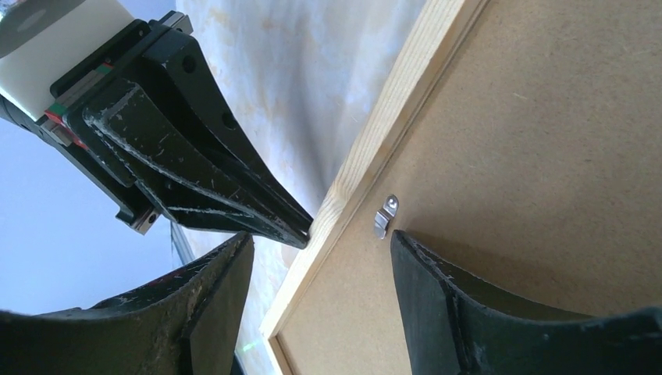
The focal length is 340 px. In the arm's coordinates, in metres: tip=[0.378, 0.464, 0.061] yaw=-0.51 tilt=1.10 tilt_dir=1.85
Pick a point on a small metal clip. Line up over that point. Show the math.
Small metal clip: at (387, 212)
Where the gripper would land: (372, 225)
Offset right in the image ≈ 0.010 m
Offset up in the image ≈ 0.009 m
Image right, in the arm's axes = (cos(yaw), sin(yaw)) = (cos(-0.51), sin(-0.51)) = (0.873, -0.488)
Image up, in the arm's axes = (-sin(yaw), cos(yaw)) = (0.488, 0.873)
Move = offset right × image right + offset up × image up = 0.010 × (0.873, -0.488) + 0.009 × (0.488, 0.873) = (0.013, 0.003) m
Target = tip + move = (0.378, 0.464) + (0.013, 0.003) = (0.391, 0.467) m
Length of the move = √(0.013² + 0.003²) = 0.013 m
Already lined up (within 0.02 m)? 0.013 < 0.02, so yes
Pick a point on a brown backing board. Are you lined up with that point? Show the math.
Brown backing board: at (522, 173)
Where the gripper would land: (372, 225)
Offset right in the image ≈ 0.067 m
Offset up in the image ≈ 0.033 m
Image right, in the arm's axes = (cos(yaw), sin(yaw)) = (cos(-0.51), sin(-0.51)) = (0.873, -0.488)
Image up, in the arm's axes = (-sin(yaw), cos(yaw)) = (0.488, 0.873)
Move = offset right × image right + offset up × image up = 0.067 × (0.873, -0.488) + 0.033 × (0.488, 0.873) = (0.075, -0.004) m
Target = tip + move = (0.378, 0.464) + (0.075, -0.004) = (0.453, 0.460) m
Length of the move = √(0.075² + (-0.004)²) = 0.075 m
Lined up (within 0.02 m)? 0.075 ≥ 0.02, so no
